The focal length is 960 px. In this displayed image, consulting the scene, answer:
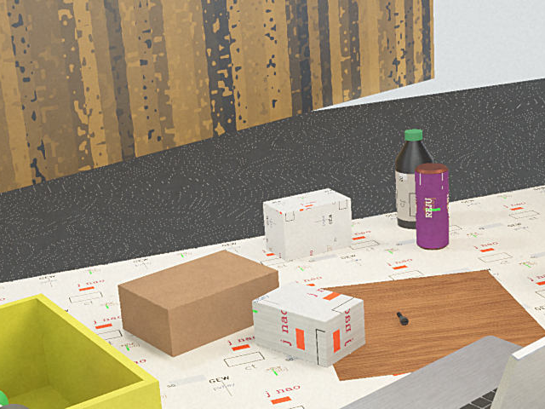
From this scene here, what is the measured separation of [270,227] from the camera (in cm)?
158.4

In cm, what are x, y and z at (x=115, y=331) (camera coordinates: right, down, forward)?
(-21.9, 17.7, 134.1)

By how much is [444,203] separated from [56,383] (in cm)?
68.7

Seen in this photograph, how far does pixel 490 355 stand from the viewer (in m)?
1.170

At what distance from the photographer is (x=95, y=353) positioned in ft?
3.385

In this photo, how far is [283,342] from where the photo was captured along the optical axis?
1232 millimetres

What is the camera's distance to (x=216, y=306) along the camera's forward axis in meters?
1.279

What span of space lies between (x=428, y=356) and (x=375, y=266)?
0.321 m

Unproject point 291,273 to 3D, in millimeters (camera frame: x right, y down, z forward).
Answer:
(30, 108, 1502)

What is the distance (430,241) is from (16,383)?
0.702m

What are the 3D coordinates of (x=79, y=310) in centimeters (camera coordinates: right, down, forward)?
(-28.5, 15.7, 141.9)

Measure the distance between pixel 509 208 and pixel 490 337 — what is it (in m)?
0.565

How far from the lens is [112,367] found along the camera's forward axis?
100.0 cm

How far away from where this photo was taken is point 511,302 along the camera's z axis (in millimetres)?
1345

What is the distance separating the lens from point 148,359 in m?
1.250

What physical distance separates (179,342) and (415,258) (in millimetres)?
457

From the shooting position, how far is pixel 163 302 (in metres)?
1.252
